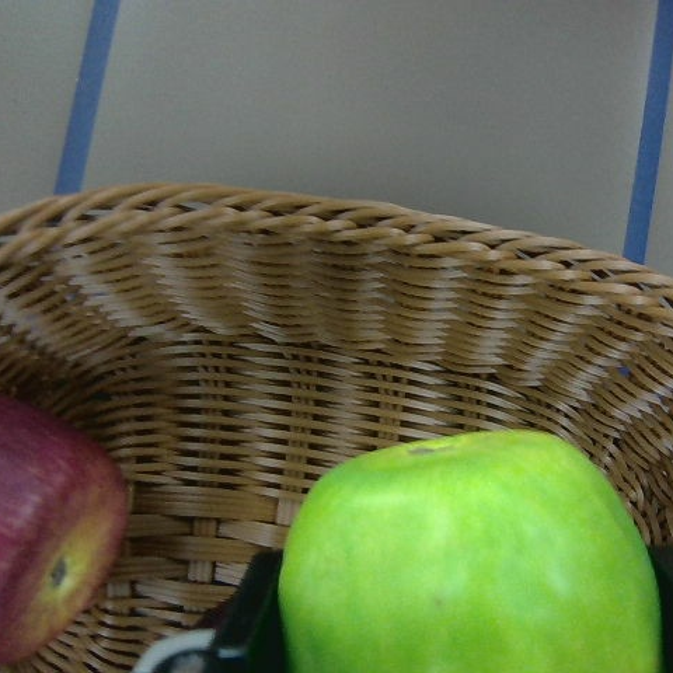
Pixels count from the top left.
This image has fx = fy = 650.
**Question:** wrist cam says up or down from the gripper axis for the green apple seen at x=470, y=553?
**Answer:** up

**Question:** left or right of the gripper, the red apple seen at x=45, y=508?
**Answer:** left

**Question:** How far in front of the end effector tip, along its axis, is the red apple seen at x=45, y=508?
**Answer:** 2.1 cm

